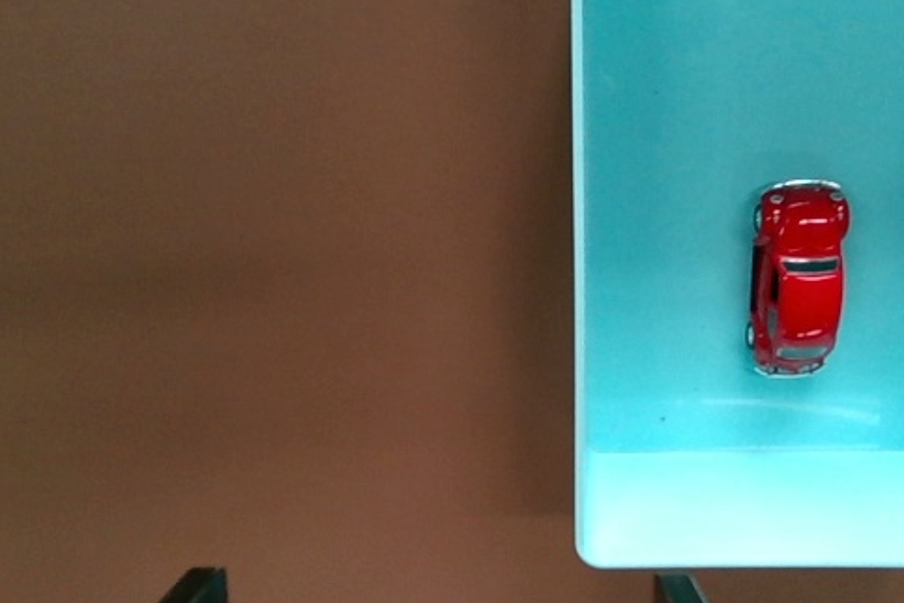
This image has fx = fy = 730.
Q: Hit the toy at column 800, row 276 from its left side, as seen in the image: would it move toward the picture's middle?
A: no
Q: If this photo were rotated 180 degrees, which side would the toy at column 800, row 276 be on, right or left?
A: left
